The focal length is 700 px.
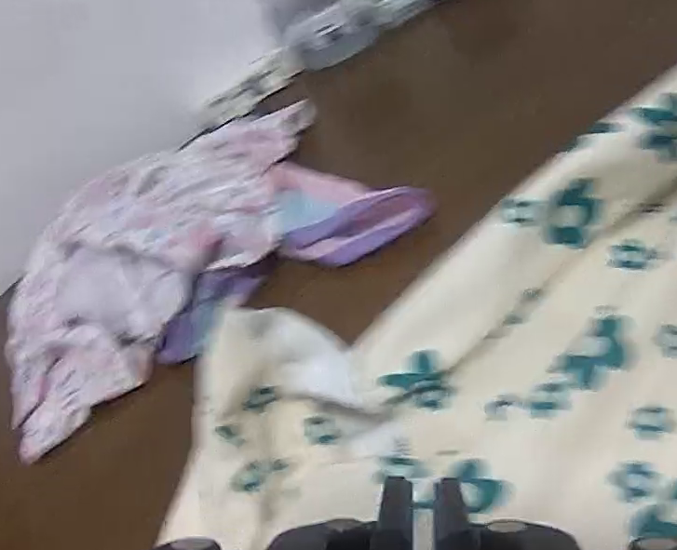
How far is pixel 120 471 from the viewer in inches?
13.87

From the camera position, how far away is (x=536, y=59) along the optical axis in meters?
0.466

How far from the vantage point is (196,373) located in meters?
0.379

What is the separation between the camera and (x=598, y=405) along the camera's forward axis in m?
0.224

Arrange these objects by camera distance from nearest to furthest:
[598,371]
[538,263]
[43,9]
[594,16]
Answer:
[598,371], [538,263], [594,16], [43,9]

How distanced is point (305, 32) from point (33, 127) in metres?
0.284

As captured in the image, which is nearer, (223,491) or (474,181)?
(223,491)

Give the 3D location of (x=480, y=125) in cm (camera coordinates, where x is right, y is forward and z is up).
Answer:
(8.9, 43.1, 9.7)

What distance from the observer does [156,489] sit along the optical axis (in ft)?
1.067

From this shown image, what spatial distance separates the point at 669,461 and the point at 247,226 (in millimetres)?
277

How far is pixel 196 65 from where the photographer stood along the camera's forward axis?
67.3cm

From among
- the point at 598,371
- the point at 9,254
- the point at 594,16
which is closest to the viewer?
the point at 598,371

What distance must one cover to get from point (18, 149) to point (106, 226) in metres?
0.286

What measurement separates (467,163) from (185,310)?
0.606ft

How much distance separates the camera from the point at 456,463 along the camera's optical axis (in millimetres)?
236

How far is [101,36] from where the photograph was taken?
625 millimetres

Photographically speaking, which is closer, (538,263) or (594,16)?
(538,263)

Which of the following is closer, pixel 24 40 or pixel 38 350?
pixel 38 350

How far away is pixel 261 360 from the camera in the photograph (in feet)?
0.939

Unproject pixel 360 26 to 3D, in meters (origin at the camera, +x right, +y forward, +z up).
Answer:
(0.018, 0.655, 0.246)

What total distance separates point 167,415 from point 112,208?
5.91 inches

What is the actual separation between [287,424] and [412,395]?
52 mm

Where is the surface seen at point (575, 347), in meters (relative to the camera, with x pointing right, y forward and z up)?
(0.089, 0.251, -0.027)
